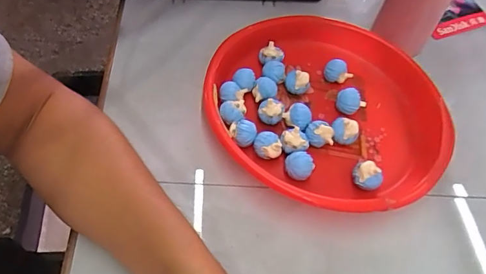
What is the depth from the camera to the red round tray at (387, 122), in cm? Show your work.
Opposite edges: (203, 112), (449, 112)
Real size across the line of sight ≈ 27.5 cm
Apparent size = 449 - 203 = 246 px
Focal length ≈ 420 px
Depth = focal length × real size / apparent size = 420 × 27.5 / 246 = 47.0 cm
